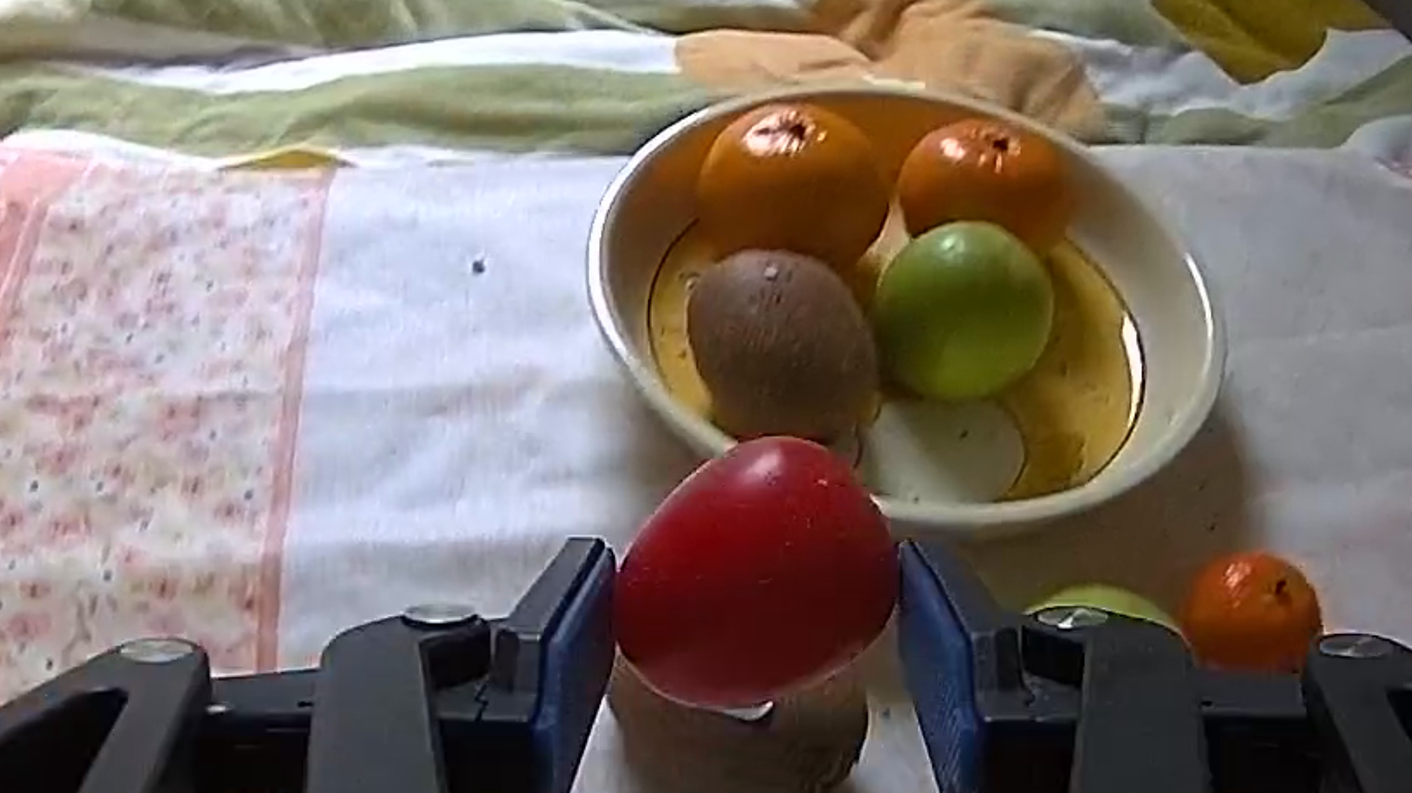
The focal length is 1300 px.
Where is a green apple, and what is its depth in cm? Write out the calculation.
Pixel: (967, 303)
Endpoints: (874, 309), (1054, 309)
Apparent size = 1054 - 874 = 180 px
Actual size ~ 5.4 cm
Distance from the camera = focal length * actual size / apparent size = 1300 * 5.4 / 180 = 39.0 cm
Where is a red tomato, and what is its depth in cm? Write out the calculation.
Pixel: (756, 577)
Endpoints: (645, 679), (861, 487)
Apparent size = sqrt((861 - 645)**2 + (679 - 487)**2) = 289 px
Actual size ~ 3.4 cm
Distance from the camera = focal length * actual size / apparent size = 1300 * 3.4 / 289 = 15.3 cm
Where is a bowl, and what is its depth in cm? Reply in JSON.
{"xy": [1121, 390], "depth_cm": 40.4}
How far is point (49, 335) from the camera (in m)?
0.385
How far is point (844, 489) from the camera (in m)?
0.148
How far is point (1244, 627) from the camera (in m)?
0.317
